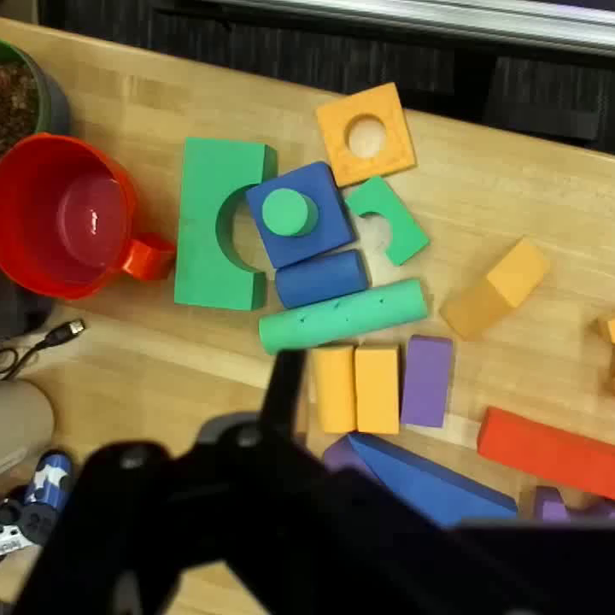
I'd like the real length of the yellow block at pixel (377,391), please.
Approximately 0.063 meters
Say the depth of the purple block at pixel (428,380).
Approximately 0.437 meters
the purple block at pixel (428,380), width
Approximately 0.033 meters
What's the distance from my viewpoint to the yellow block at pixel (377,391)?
Approximately 0.438 meters
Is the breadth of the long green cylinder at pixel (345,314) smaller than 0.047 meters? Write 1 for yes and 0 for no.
1
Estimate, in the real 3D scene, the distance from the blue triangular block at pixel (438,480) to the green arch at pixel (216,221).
Approximately 0.244 meters
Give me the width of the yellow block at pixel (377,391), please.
Approximately 0.032 meters
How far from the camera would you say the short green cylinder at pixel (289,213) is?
Approximately 0.415 meters
